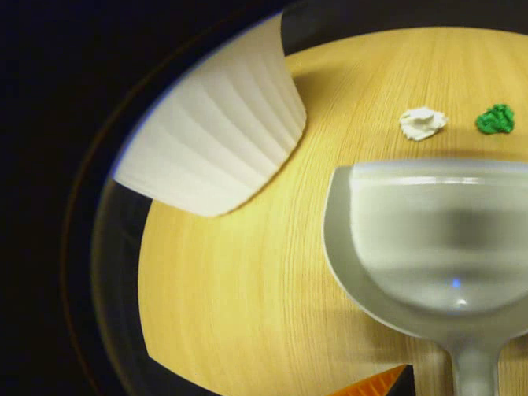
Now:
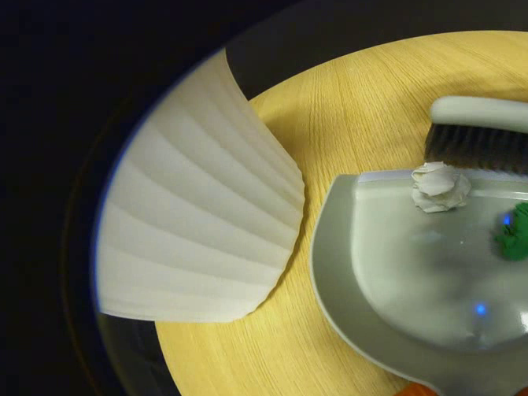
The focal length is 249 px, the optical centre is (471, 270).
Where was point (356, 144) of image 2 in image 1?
[359, 112]
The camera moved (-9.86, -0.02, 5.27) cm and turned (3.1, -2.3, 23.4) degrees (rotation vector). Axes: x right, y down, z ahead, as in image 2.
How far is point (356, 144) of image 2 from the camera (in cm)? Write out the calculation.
In image 1: (359, 112)
Lens distortion: too large to triangulate
Depth by eye ≈ 20.4 cm
